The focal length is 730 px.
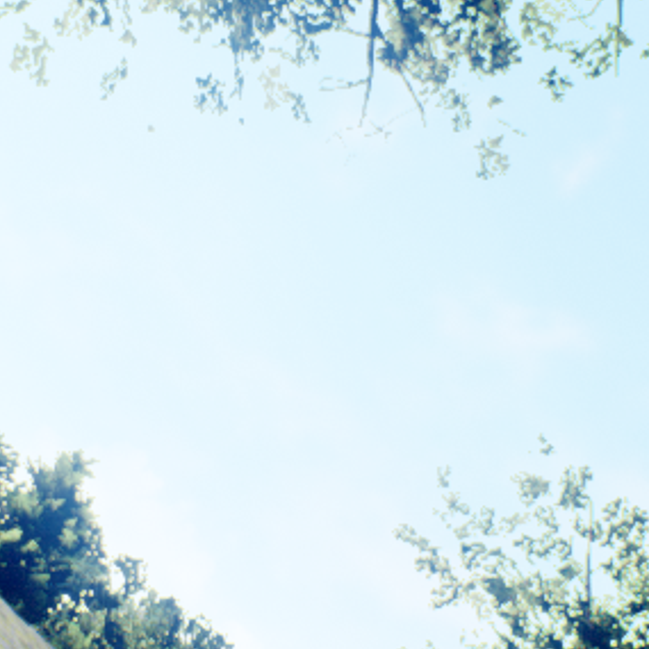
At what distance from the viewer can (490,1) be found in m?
14.6

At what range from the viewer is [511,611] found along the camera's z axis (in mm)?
30632

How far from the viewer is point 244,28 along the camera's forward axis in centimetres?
1400

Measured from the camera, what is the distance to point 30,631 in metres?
23.2

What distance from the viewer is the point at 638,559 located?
26.8 meters
